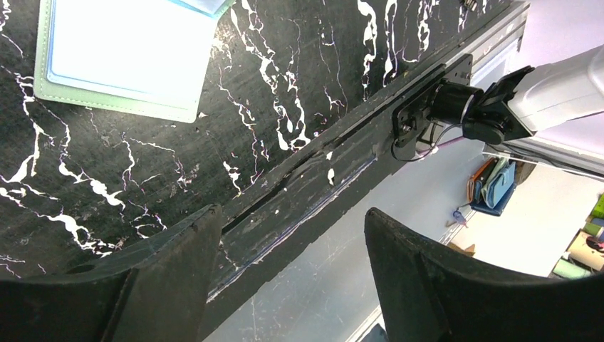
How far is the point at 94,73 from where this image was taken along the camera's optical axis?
194 millimetres

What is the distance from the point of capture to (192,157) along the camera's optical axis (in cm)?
27.3

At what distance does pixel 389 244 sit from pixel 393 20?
1.117 ft

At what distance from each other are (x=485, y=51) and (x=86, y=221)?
2.127ft

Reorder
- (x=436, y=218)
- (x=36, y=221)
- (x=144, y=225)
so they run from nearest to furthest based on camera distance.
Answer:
(x=36, y=221) → (x=144, y=225) → (x=436, y=218)

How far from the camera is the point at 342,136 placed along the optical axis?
396 mm

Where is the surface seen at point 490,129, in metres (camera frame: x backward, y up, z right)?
(-0.405, 0.059, 0.257)

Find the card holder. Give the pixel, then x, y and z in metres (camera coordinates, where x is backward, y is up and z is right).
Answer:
(121,57), at (-0.200, 0.076, -0.115)

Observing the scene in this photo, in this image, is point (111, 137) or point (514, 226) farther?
point (514, 226)

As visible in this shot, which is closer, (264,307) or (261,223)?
(261,223)

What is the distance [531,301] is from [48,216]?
0.910 ft

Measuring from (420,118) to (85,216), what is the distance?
1.477ft

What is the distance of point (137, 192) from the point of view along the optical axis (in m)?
0.255

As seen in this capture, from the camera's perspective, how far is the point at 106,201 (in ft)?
0.794

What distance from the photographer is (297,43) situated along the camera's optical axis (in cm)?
29.4

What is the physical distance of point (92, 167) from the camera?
22.6 centimetres

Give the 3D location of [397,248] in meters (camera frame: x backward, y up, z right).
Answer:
(-0.103, -0.025, 0.034)

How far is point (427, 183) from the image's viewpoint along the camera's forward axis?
62.4 cm
